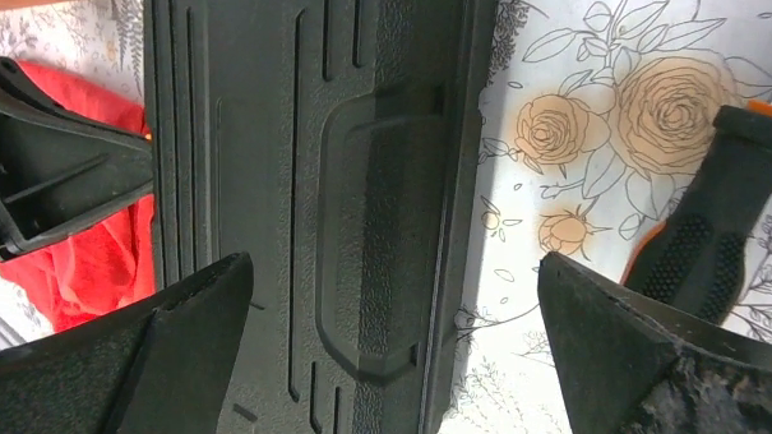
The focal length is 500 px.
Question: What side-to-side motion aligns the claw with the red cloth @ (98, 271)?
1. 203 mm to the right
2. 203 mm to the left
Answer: 2. 203 mm to the left

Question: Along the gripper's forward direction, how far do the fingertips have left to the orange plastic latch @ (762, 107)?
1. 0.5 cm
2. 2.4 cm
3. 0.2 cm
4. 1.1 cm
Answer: 2. 2.4 cm

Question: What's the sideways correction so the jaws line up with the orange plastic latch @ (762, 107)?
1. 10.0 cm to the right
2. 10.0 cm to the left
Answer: 1. 10.0 cm to the right

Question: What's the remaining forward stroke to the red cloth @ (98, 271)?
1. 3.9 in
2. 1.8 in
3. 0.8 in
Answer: 1. 3.9 in

